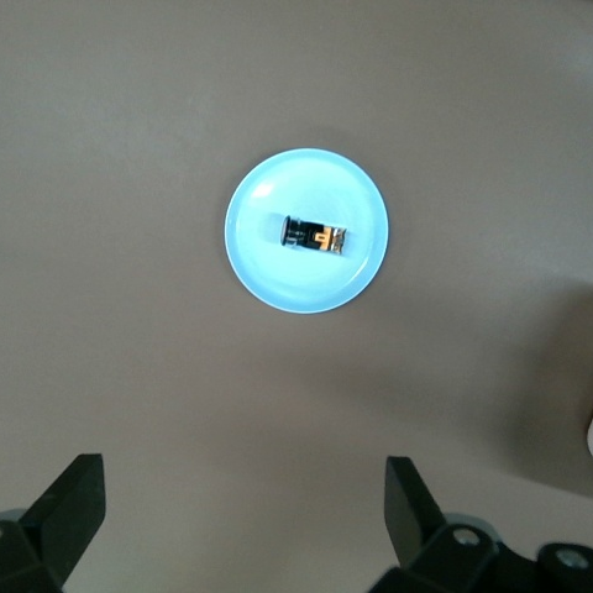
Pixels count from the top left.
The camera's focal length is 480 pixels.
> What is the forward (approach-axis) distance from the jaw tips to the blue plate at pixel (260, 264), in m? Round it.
approx. 0.41 m
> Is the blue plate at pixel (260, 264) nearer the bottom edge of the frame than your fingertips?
no
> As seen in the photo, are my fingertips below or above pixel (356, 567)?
above
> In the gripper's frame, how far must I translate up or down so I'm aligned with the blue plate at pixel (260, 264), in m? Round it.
up: 0.07 m
